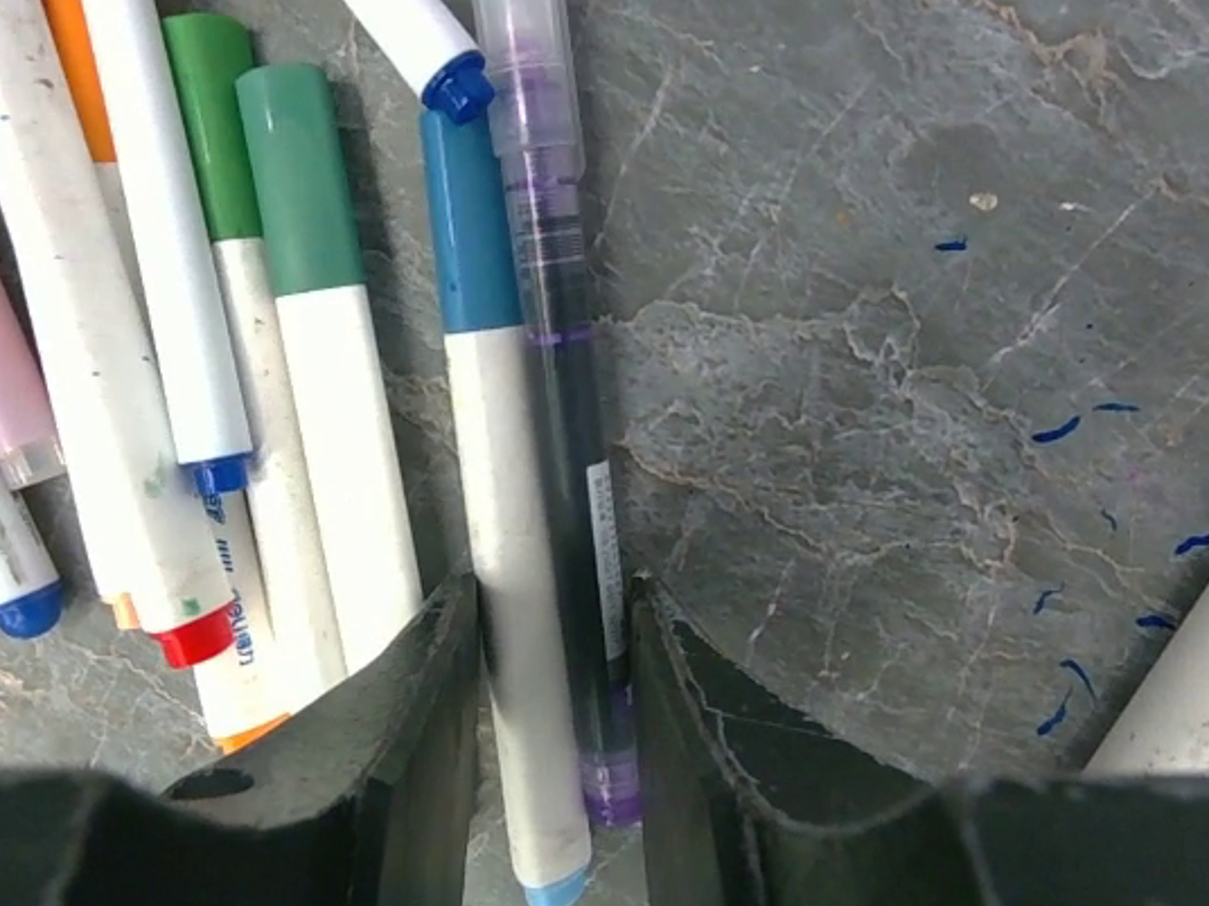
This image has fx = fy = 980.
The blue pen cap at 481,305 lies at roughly 13.4 centimetres from the camera.
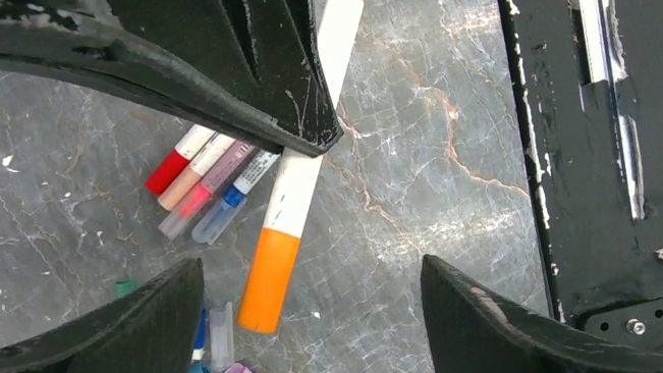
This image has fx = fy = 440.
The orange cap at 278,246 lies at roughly 13.2 centimetres from the camera.
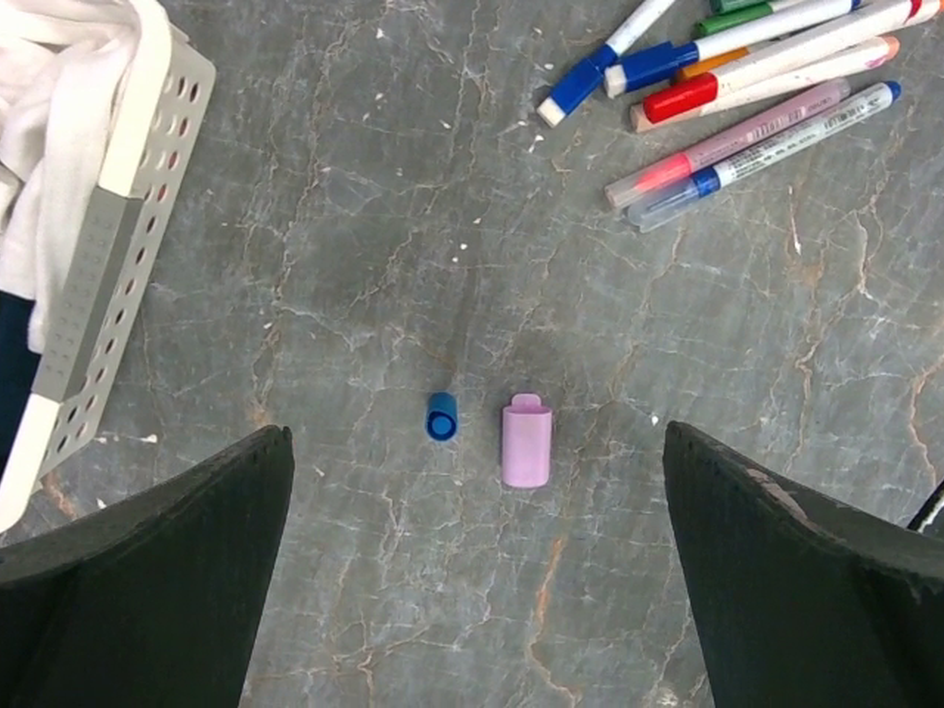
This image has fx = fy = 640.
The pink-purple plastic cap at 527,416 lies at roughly 30.8 centimetres from the camera.
